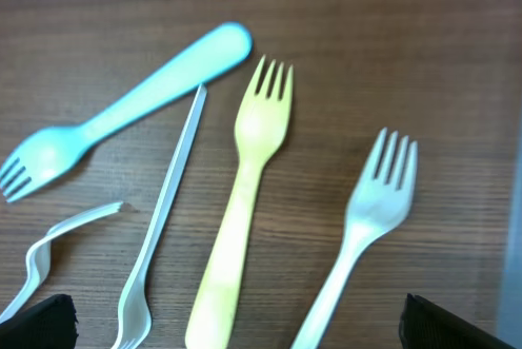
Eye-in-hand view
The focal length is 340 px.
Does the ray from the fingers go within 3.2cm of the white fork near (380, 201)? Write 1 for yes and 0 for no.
0
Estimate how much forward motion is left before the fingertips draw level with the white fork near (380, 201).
7.8cm
